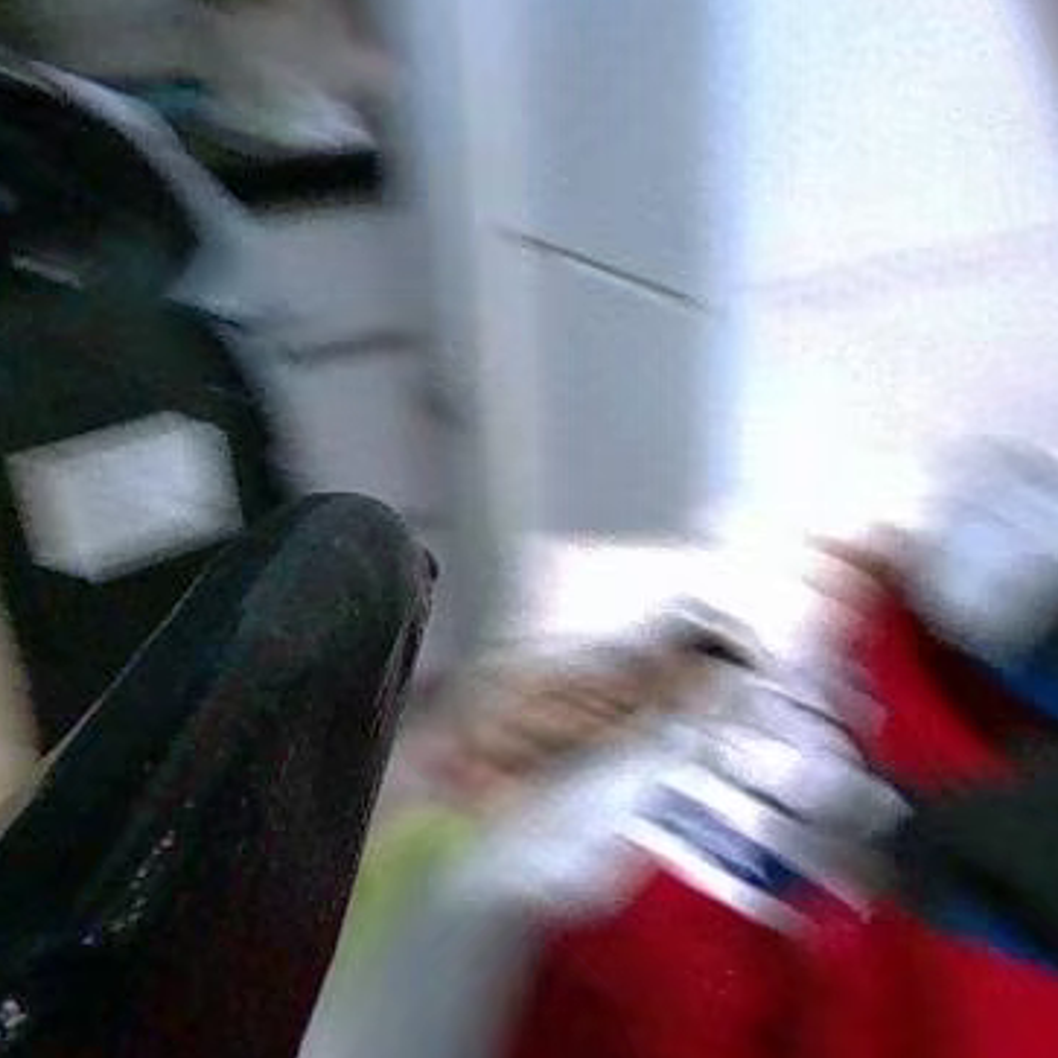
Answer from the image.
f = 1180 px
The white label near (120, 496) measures 8.2cm across.
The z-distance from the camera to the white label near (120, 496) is 47.8cm.
